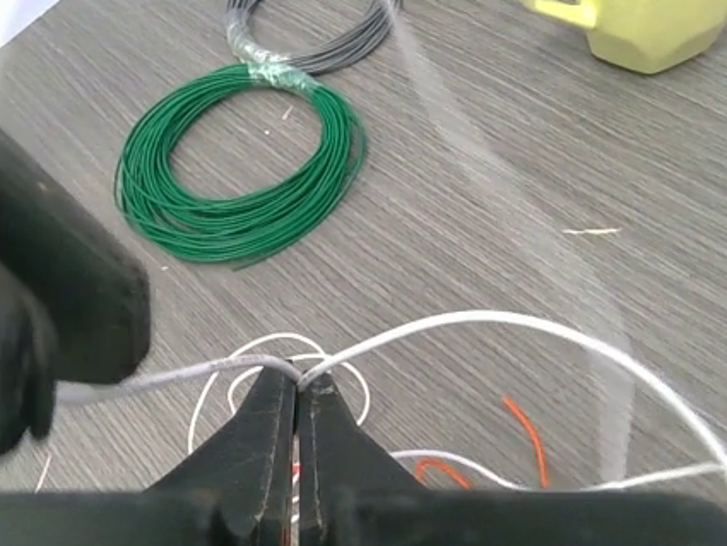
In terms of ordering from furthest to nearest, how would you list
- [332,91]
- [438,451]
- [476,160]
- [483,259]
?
[332,91]
[476,160]
[483,259]
[438,451]

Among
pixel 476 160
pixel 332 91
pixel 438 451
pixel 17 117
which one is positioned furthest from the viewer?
pixel 17 117

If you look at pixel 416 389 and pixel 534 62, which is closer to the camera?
pixel 416 389

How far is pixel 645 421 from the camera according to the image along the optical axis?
27.8 cm

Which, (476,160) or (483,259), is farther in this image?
(476,160)

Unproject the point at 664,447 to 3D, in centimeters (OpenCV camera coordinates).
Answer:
(11.9, 7.0, 27.2)

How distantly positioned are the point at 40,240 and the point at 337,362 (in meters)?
0.24

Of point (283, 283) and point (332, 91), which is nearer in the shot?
point (283, 283)

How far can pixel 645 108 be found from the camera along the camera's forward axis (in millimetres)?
353

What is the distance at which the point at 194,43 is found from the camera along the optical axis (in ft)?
1.47

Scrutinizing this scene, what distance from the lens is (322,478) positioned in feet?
0.28

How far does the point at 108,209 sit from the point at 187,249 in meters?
0.07

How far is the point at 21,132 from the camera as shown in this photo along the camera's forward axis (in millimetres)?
440

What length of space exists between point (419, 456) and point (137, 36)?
0.35 meters

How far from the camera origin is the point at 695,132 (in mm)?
341

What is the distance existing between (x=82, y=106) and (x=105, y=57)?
0.04 meters

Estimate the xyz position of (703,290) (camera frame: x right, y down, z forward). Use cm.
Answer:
(14.7, 0.8, 30.1)

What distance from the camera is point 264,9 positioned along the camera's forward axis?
17.71 inches

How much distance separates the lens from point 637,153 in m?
0.34

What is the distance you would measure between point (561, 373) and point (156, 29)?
1.166 ft

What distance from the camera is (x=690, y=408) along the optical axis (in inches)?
10.95

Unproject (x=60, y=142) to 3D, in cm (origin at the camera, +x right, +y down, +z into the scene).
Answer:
(-19.8, -8.5, 42.8)

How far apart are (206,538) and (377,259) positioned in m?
0.30
